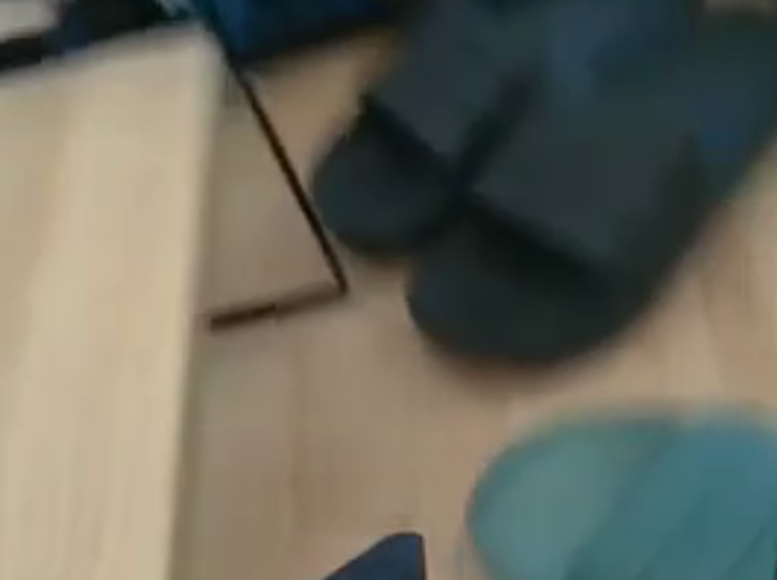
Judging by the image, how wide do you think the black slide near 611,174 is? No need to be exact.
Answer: Best guess: 9 centimetres.
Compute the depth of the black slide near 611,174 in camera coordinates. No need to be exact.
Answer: Looks like 38 centimetres.
